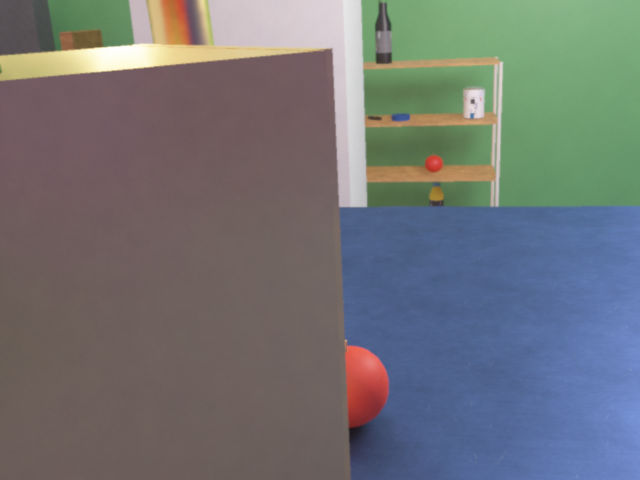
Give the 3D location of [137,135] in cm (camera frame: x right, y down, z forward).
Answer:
(-9.2, -5.2, 35.3)

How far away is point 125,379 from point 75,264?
0.237 feet

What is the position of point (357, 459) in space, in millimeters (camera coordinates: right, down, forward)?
(30, 174, 558)

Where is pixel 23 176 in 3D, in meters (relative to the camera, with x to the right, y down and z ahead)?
(-0.137, -0.029, 0.324)

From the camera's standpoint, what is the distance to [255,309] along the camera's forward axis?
0.422 metres

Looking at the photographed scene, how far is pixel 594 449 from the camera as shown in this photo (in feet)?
1.820

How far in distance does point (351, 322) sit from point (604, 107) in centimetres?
237.4

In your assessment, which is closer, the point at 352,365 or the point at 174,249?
the point at 174,249

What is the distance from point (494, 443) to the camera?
1.866 feet

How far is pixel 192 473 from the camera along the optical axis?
421mm

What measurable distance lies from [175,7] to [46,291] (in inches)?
15.99

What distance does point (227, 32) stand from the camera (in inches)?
72.05

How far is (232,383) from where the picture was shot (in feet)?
1.390

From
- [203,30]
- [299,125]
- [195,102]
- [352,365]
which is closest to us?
[195,102]

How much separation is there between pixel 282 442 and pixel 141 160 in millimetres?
211

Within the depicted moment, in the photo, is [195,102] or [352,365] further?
[352,365]

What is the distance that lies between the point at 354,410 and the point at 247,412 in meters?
0.157

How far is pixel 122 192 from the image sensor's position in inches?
13.98

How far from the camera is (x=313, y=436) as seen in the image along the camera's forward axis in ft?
1.558

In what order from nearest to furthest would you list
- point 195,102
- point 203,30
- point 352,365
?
point 195,102 → point 352,365 → point 203,30

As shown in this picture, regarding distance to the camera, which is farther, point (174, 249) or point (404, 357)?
point (404, 357)

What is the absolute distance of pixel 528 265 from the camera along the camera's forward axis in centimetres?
94.3

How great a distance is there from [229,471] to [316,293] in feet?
0.403
